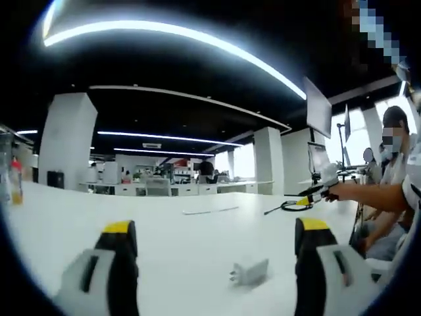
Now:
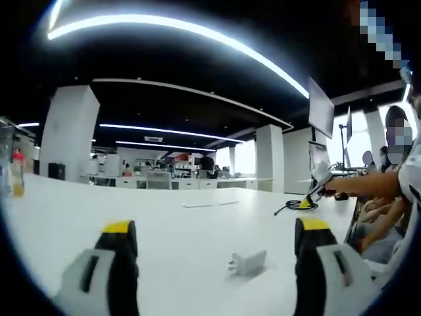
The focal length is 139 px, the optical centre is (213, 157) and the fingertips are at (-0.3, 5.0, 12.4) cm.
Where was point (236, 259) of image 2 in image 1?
[238, 270]
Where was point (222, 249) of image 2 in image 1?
[223, 258]
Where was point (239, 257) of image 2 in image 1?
[241, 268]
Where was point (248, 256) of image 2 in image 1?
[250, 266]
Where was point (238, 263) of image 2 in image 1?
[240, 274]
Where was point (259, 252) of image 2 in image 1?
[261, 261]
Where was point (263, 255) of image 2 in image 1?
[265, 264]
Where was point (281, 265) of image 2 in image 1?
[283, 273]
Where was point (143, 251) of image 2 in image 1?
[142, 252]
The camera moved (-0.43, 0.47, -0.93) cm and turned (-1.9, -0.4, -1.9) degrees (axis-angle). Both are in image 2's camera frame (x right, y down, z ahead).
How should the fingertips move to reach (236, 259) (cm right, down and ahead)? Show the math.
In image 1: (238, 270)
Lens distortion: too large to triangulate
Estimated depth: about 16.4 cm
Right of the camera: about 3.4 cm
Down from the camera: about 15.2 cm
Offset = (right, down, depth) - fingertips = (3.4, 15.2, 16.4) - (-0.3, 5.0, 12.4) = (3.7, 10.2, 4.0) cm
Between the fingers? no
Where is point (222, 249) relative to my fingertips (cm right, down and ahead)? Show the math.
In image 1: (223, 258)
Lens distortion: too large to triangulate
Estimated depth: about 23.9 cm
Right of the camera: about 1.8 cm
Down from the camera: about 18.9 cm
Offset = (right, down, depth) - fingertips = (1.8, 18.9, 23.9) - (-0.3, 5.0, 12.4) = (2.1, 13.9, 11.5) cm
Between the fingers? no
